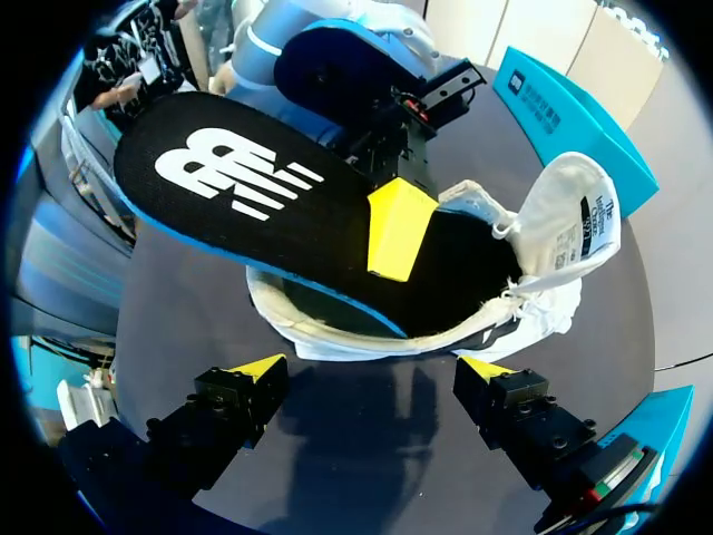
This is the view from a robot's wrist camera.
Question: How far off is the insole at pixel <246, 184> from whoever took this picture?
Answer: Somewhere near 0.065 meters.

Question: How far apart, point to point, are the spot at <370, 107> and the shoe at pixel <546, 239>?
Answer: Just about 0.130 meters.

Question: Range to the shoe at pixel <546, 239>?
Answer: About 0.109 meters from the camera.

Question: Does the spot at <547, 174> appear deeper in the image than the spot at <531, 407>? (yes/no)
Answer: Yes.

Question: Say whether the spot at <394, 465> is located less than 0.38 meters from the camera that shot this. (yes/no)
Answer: Yes.

